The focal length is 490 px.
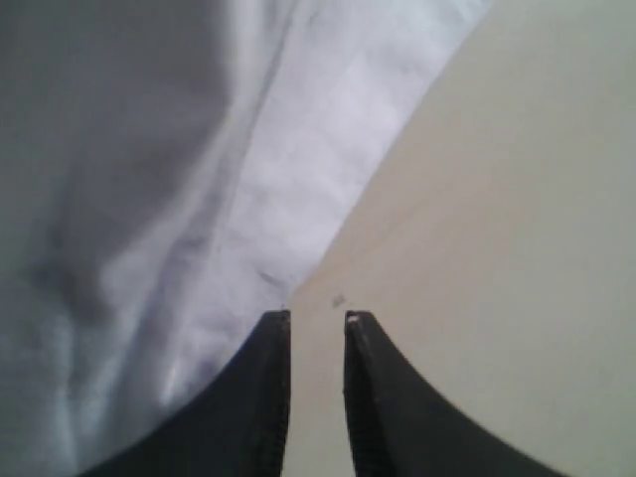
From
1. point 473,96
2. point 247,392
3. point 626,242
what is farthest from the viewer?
point 626,242

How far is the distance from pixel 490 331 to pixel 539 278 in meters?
0.029

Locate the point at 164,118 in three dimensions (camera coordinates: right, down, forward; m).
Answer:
(-0.038, -0.025, 0.123)

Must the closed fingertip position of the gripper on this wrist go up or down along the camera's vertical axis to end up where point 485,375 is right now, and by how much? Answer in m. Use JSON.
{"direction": "down", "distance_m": 0.027}

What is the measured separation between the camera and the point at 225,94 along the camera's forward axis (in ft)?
0.419

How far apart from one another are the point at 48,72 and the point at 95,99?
0.037 feet

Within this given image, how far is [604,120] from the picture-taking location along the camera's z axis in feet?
0.631

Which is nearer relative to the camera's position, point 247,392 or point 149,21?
point 247,392

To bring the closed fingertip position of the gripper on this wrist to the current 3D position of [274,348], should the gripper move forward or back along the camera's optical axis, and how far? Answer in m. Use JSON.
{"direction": "back", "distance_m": 0.025}

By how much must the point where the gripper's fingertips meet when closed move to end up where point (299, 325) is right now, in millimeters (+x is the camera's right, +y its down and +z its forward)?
(-7, 1, 29)

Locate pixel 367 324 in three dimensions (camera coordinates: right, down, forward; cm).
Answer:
(1.1, 2.4, 10.7)

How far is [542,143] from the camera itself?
0.592 ft

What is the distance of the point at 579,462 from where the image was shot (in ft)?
0.690

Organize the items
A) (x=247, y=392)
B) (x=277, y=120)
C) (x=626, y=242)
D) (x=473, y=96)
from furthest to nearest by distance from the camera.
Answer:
(x=626, y=242), (x=473, y=96), (x=277, y=120), (x=247, y=392)

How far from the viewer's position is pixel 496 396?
185mm

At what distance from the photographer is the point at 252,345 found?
0.317 ft

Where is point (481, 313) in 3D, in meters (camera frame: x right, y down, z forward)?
(0.060, 0.035, 0.178)

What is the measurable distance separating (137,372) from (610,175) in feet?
0.614

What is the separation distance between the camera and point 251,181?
0.136 m

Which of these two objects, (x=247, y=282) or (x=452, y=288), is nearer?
(x=247, y=282)

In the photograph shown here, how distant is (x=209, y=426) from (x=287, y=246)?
0.077 m

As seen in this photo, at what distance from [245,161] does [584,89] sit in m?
0.135

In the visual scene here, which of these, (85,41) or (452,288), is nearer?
(85,41)

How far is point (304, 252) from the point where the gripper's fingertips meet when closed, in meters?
0.034

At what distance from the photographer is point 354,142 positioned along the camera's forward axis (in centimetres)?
14.8

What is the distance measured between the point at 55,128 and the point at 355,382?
0.293 feet

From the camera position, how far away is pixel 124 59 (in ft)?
0.391
